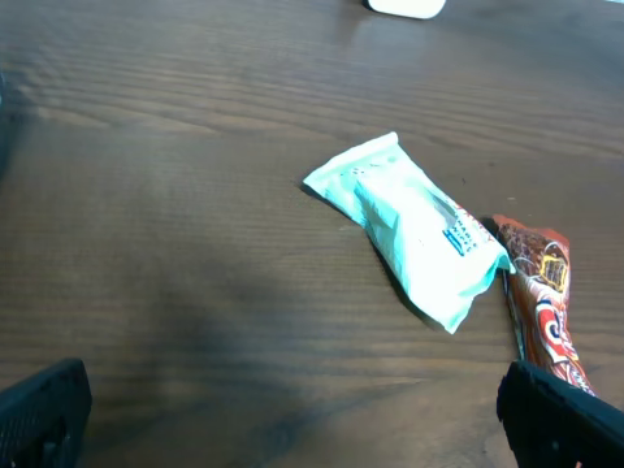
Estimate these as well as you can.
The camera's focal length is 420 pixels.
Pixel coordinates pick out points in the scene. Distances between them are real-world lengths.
What's the length of the vector from pixel (x=228, y=386) to pixel (x=40, y=124)?
207 mm.
How far off is pixel (x=228, y=386) from whoever took this picture?
197 mm.
In this image, which is closer: pixel (x=92, y=295) or pixel (x=306, y=232)?
Pixel (x=92, y=295).
Camera-to-pixel (x=237, y=111) range?
313 mm.
Where along the depth axis is pixel (x=518, y=304), counting from the camera?
256 mm.
